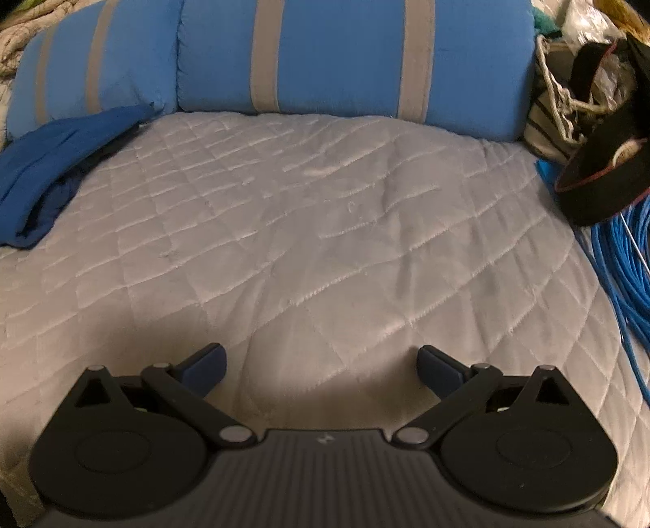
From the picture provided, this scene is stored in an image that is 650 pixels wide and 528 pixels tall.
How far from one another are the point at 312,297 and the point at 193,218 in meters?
0.137

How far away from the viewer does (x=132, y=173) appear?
0.309m

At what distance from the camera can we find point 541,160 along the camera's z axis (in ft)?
1.035

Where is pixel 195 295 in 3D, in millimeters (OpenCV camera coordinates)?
(-80, 13, 179)

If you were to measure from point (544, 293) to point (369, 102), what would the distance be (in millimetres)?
331

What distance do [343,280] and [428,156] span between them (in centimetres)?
19.4

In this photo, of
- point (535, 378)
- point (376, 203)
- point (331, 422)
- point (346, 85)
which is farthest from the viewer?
point (346, 85)

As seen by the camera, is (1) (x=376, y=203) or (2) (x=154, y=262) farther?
(1) (x=376, y=203)

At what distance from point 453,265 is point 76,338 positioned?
0.858 ft

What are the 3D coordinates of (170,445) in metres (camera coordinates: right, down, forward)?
(-0.031, 0.034, 0.048)

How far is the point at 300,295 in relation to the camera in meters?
0.176

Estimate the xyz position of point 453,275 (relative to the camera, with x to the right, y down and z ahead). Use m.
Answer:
(0.086, 0.001, 0.188)

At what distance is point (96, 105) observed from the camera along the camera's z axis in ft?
1.297

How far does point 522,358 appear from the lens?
0.471ft

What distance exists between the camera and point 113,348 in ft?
0.485

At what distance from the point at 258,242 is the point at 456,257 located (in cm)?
14.2

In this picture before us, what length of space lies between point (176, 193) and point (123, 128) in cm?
18.4

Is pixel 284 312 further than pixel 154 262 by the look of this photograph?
No

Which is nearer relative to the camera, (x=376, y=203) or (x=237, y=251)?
(x=237, y=251)

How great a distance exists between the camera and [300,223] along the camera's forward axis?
0.745 feet

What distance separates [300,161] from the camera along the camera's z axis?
1.012 ft

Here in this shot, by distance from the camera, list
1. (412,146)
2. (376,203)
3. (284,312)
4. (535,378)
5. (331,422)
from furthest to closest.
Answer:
1. (412,146)
2. (376,203)
3. (284,312)
4. (331,422)
5. (535,378)

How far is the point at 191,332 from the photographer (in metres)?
0.159
